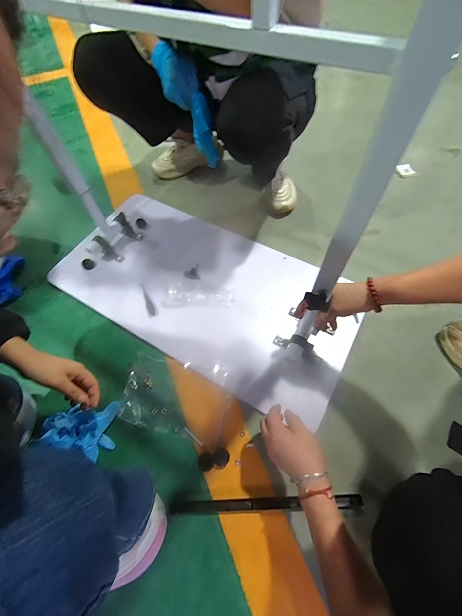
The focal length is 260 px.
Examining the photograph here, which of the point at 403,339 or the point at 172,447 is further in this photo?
the point at 403,339

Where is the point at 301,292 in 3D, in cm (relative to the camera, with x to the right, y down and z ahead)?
(17.1, -3.8, 64.1)

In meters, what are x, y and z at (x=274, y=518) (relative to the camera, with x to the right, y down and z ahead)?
(0.075, 0.367, 0.458)

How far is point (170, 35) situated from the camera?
232 millimetres

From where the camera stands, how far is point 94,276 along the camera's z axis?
27.57 inches

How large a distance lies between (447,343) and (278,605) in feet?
1.87

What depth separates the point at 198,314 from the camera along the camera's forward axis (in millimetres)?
630

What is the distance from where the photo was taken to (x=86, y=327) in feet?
2.10

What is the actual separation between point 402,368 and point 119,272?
72.1 centimetres

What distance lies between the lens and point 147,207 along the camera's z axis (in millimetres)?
784

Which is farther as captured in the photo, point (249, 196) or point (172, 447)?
point (249, 196)

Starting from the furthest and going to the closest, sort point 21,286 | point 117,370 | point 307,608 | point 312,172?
point 312,172 → point 21,286 → point 117,370 → point 307,608

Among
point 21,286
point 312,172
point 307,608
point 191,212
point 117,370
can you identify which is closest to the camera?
point 307,608

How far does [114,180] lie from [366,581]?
3.607ft

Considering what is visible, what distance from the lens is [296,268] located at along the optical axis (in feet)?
2.24

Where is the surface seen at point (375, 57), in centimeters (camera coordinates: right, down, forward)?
(9.8, -16.9, 17.7)

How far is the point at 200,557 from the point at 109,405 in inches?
12.38

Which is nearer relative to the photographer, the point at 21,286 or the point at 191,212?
the point at 21,286

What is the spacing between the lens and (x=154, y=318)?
0.64 metres

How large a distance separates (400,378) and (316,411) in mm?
200

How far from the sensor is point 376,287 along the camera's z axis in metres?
0.39

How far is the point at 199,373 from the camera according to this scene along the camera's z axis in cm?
57.4

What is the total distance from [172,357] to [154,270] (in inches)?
9.56
